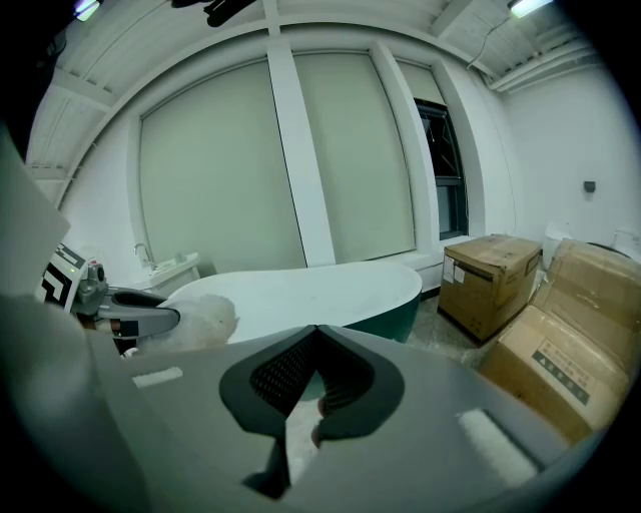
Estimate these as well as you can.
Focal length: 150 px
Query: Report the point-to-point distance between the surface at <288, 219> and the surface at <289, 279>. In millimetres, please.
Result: 433
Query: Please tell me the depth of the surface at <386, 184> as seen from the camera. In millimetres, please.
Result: 1085
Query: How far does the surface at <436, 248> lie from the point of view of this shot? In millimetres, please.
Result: 1051
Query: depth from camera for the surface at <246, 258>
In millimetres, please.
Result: 1131
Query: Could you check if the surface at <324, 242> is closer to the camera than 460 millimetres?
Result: No
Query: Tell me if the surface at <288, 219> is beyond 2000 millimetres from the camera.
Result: No
